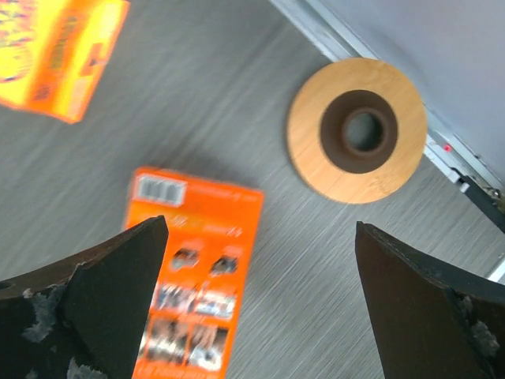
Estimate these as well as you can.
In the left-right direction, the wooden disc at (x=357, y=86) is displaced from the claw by 7.8 cm right.
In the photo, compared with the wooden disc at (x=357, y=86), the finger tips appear lower.
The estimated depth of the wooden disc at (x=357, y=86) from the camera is 27.9 cm.
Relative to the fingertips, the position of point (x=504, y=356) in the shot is lower.
